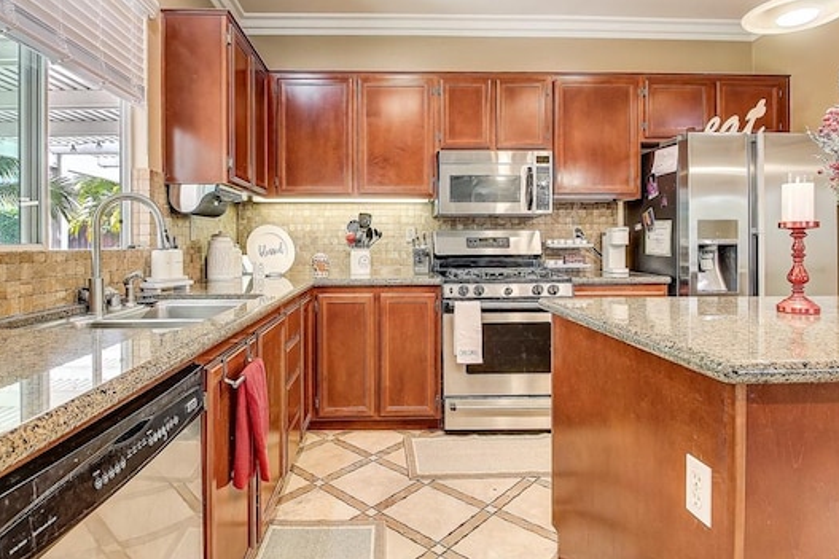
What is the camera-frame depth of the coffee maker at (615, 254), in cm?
366.2
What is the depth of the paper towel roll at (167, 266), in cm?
224.4
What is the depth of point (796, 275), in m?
1.528
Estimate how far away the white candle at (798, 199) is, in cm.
151.1
